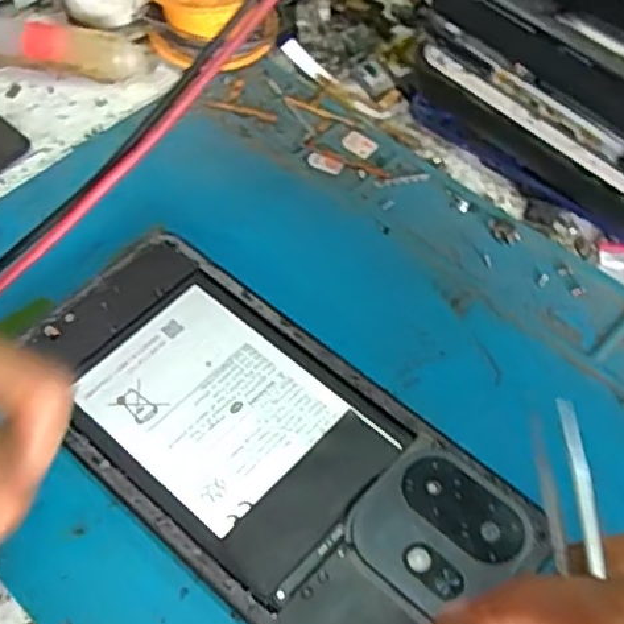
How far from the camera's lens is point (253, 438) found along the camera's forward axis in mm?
213

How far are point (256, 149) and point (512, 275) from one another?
0.110 m

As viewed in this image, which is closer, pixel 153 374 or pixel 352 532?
pixel 352 532

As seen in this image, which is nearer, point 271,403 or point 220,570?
point 220,570

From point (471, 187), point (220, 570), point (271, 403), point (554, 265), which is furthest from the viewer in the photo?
point (471, 187)

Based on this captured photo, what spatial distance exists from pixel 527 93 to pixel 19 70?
208 mm

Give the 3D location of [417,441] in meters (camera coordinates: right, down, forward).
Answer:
(0.030, 0.037, 0.210)

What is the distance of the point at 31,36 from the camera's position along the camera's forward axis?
30.7 centimetres

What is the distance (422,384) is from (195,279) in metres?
0.081

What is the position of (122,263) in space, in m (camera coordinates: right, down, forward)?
(-0.063, -0.016, 0.253)

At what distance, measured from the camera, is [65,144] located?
29.9 centimetres

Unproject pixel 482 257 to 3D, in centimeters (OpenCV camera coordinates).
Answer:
(5.8, -1.8, 25.7)

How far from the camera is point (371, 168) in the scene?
0.930 feet

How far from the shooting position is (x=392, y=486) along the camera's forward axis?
20.1cm

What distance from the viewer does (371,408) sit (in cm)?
21.7

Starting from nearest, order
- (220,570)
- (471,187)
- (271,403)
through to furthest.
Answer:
(220,570)
(271,403)
(471,187)

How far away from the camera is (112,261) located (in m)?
0.256

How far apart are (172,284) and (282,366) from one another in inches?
1.92

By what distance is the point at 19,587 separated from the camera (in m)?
0.198

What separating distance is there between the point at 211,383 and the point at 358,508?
0.193 feet

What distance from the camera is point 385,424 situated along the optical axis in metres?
0.214

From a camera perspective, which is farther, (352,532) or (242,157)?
(242,157)

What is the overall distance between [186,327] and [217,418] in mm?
34
